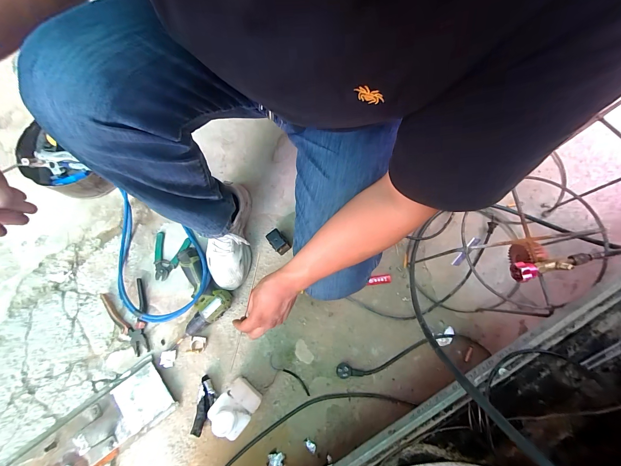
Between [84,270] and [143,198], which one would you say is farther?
[84,270]

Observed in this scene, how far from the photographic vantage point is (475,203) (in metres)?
0.280

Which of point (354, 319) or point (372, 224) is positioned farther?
point (354, 319)

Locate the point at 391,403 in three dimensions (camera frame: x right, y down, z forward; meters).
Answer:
(0.194, 0.407, 0.639)

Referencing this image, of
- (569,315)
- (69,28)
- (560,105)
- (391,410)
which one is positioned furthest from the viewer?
(391,410)

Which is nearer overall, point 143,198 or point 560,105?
point 560,105

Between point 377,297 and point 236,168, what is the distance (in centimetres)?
53.6

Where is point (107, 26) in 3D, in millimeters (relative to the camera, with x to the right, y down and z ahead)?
(-204, -207, 268)

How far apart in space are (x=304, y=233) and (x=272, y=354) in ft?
1.200

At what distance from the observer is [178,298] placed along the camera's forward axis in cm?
70.9

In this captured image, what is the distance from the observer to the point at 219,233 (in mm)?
601

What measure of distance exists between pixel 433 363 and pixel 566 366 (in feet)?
1.028

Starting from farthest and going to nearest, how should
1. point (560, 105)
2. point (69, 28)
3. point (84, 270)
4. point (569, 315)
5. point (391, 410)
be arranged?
point (84, 270) → point (391, 410) → point (569, 315) → point (69, 28) → point (560, 105)

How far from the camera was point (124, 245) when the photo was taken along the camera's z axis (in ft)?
2.300

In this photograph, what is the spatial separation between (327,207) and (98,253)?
0.670 metres

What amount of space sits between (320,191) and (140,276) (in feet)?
1.856

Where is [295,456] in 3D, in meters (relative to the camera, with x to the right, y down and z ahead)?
(-0.035, 0.522, 0.624)

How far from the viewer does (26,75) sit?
25.3 centimetres

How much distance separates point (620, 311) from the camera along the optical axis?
0.348 metres

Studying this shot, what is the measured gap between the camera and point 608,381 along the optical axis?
0.346 metres

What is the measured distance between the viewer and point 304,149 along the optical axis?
0.503 meters

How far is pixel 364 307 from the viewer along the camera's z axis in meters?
0.680

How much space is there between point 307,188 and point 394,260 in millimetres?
345
